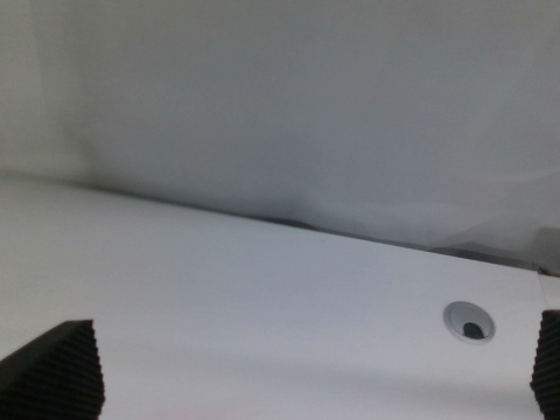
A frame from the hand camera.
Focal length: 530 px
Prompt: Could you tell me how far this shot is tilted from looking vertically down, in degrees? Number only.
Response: 50

